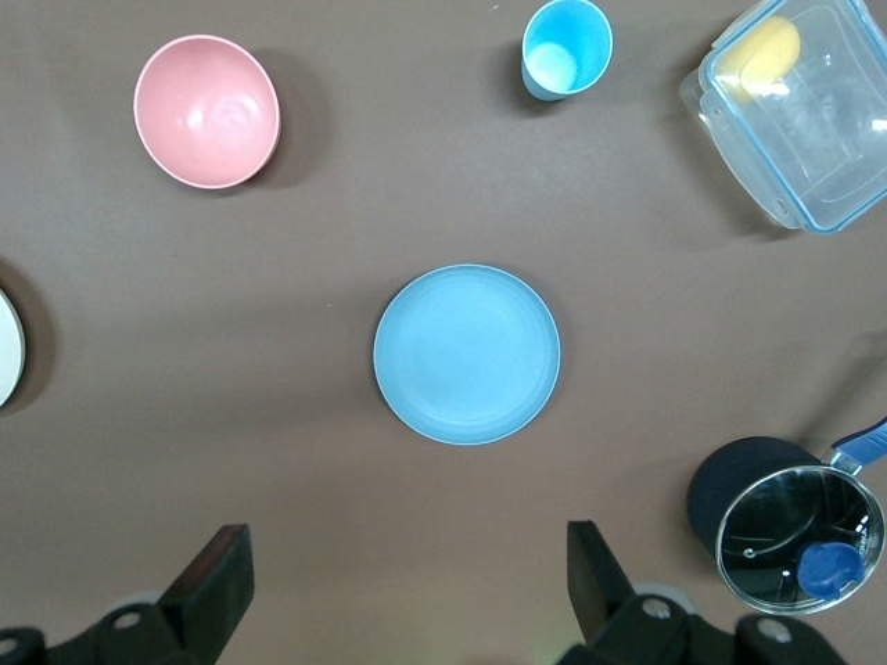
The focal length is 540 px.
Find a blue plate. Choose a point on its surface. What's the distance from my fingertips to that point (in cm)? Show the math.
Where the fingertips would meet: at (411, 529), depth ≈ 16.4 cm
Blue plate: at (466, 353), depth ≈ 59.3 cm
Ahead = object depth - fingertip depth = 59.3 - 16.4 = 42.9 cm
Right of the fingertips ≈ 3.2 cm
Down from the fingertips ≈ -3.9 cm
Total distance = sqrt(ahead^2 + right^2 + down^2) = sqrt(42.9^2 + 3.2^2 + (-3.9)^2) = 43.2 cm
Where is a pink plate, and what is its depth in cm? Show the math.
Location: (204, 107)
Edge pixels: (156, 162), (257, 61)
Size in the image = sqrt((257 - 156)^2 + (162 - 61)^2) = 143 px
True size ≈ 13.8 cm
Depth = focal length * true size / size in the image = 540 * 13.8 / 143 = 52.1 cm
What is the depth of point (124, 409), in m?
0.62
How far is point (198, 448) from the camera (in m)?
0.63
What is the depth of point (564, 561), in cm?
64.8
